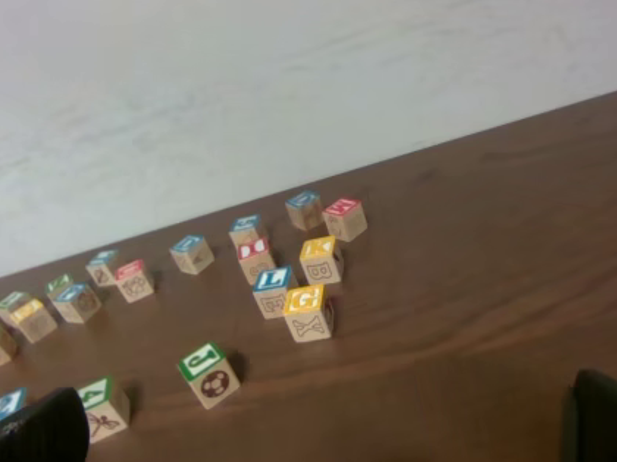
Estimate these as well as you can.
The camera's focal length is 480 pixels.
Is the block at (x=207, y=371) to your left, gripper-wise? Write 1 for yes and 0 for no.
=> 1
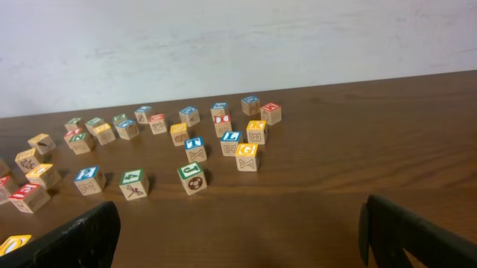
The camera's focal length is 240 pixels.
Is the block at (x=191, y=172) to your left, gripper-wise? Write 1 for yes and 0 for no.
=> 1
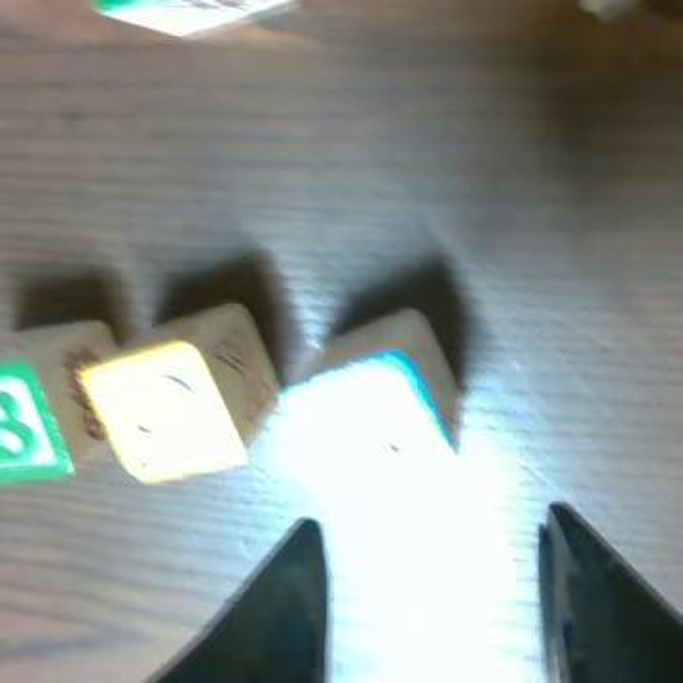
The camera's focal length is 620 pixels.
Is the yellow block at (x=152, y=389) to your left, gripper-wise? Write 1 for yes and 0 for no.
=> 1
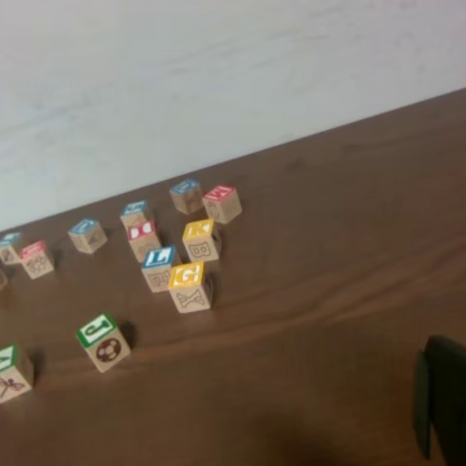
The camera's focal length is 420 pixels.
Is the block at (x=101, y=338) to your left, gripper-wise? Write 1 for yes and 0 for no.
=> 1
